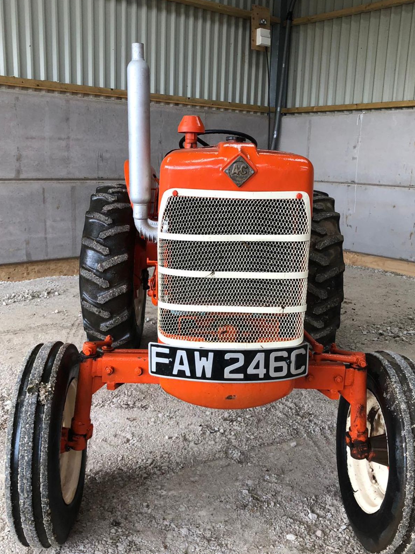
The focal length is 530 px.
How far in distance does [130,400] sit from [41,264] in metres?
3.23

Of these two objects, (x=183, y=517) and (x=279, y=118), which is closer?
(x=183, y=517)

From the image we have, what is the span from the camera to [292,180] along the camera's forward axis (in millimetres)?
1671

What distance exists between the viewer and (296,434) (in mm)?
2694

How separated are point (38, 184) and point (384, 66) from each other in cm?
434

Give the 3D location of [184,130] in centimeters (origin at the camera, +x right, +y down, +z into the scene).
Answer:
(-11, -71, 257)

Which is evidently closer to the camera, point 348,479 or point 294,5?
point 348,479

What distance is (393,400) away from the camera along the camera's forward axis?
1.78 m

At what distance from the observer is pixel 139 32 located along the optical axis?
20.0ft

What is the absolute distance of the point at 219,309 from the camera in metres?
1.75

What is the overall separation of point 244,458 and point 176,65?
5.33m

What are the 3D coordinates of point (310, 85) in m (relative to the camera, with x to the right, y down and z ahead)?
(1.41, -2.63, 7.33)

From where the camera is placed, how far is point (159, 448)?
2508mm

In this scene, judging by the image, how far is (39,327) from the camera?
420 centimetres

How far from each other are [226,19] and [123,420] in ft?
19.2

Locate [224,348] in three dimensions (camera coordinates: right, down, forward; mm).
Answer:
(53, 226, 1683)

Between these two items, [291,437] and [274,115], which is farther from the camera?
[274,115]

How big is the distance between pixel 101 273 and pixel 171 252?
1223 millimetres

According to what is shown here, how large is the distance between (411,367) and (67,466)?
4.25ft

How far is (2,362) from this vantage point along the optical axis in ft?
11.4

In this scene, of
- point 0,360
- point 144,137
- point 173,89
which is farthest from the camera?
point 173,89

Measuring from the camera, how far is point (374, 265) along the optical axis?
22.3 feet

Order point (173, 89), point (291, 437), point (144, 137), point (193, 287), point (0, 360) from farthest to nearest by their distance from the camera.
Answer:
point (173, 89)
point (0, 360)
point (291, 437)
point (144, 137)
point (193, 287)
